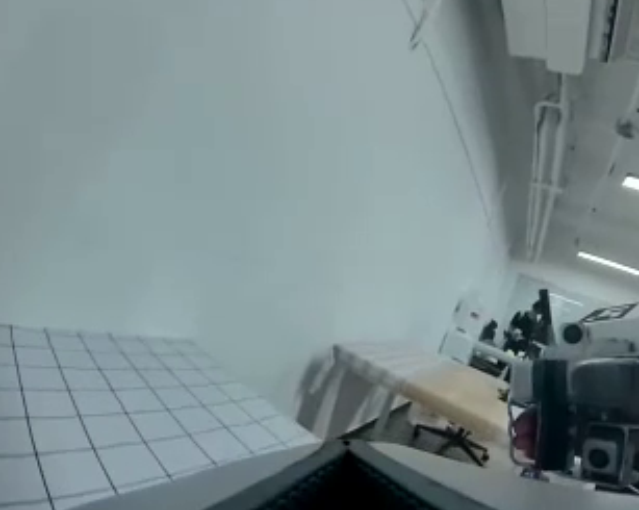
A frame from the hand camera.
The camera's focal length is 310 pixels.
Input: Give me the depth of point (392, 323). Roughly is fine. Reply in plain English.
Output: About 157 cm.
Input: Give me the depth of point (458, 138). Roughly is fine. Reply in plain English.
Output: About 158 cm.
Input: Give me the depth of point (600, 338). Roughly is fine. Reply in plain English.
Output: About 20 cm.
